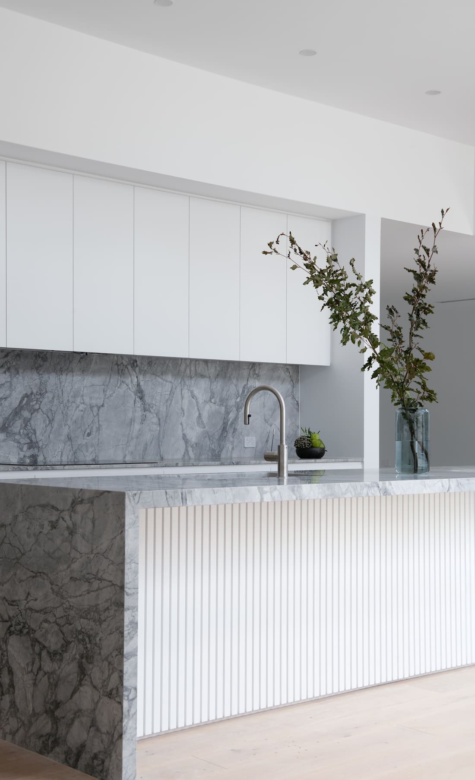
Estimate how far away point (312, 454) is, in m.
5.285
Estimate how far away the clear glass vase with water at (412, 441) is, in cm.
325.0
